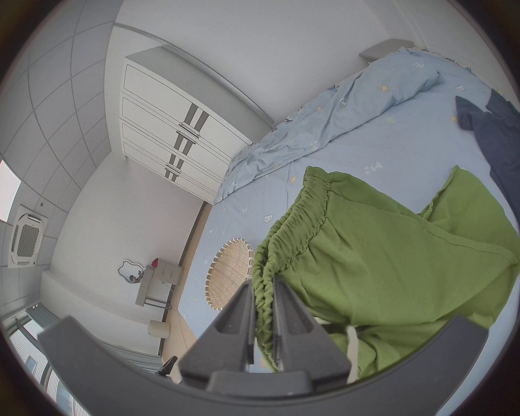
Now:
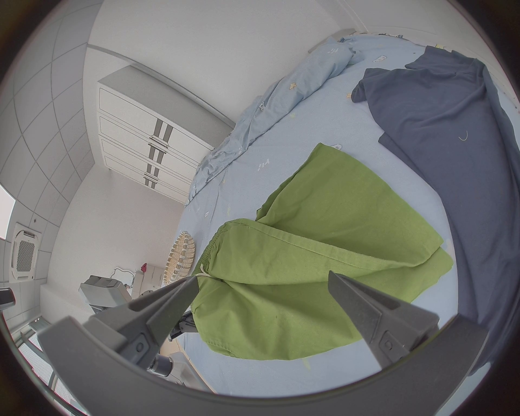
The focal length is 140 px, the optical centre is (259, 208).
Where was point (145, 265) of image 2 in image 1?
[157, 260]
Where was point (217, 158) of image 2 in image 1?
[273, 152]
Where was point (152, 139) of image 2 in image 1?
[181, 126]
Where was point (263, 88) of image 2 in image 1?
[308, 86]
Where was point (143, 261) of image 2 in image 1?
[154, 256]
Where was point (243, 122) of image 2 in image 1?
[309, 115]
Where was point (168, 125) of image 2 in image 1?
[203, 112]
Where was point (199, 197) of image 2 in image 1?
[242, 196]
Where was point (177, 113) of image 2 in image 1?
[214, 100]
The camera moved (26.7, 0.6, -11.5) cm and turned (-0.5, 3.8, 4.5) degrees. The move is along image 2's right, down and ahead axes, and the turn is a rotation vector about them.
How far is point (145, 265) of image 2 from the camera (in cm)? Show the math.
Same point in image 1: (157, 260)
Lens distortion: too large to triangulate
Depth ≈ 236.3 cm
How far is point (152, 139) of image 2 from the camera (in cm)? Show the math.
Same point in image 1: (181, 126)
Lens distortion: too large to triangulate
Depth ≈ 120.8 cm
